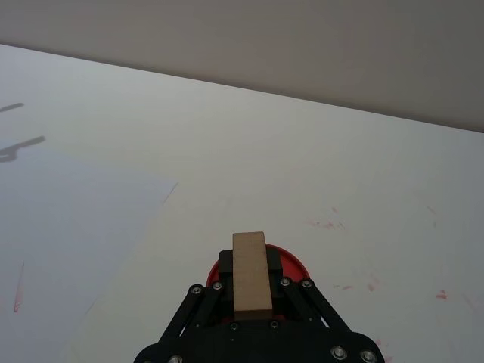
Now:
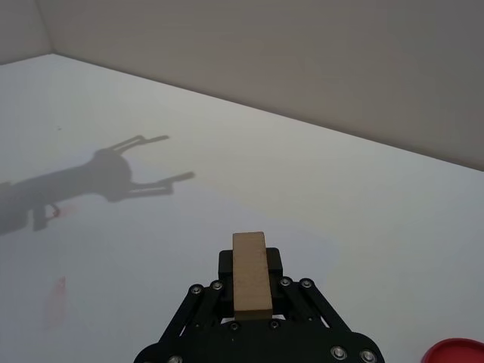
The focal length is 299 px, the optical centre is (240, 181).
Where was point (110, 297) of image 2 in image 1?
out of view
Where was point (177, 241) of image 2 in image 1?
[13, 204]
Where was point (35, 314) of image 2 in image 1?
out of view
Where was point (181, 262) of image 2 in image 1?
[13, 222]
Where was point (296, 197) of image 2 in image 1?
[148, 147]
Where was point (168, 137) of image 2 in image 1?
[23, 105]
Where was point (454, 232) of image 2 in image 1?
[288, 158]
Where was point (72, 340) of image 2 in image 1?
out of view
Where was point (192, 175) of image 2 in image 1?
[43, 139]
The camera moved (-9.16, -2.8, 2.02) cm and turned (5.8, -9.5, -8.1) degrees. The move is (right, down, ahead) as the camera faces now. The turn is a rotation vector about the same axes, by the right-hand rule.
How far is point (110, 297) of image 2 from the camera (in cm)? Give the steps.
In image 1: out of view, so can't triangulate
Estimated depth ≈ 19.9 cm
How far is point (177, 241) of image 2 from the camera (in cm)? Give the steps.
In image 1: (13, 204)
Lens distortion: small
Corrected for the turn = (13, 204) rotated by (-5.8, 9.5, 8.1) degrees = (79, 205)
Disparity in x = 79 − 177 = -98 px
Pixels from centre = 79 − 240 = -161 px
Depth = (focal length × move right − pixels from centre × move ahead) ÷ disparity = (299 × (-9.16) − (-161) × 2.02) ÷ (-98) = (-2738.84 − (-325.22)) ÷ (-98) = -2413.62 ÷ (-98) = 24.6 cm
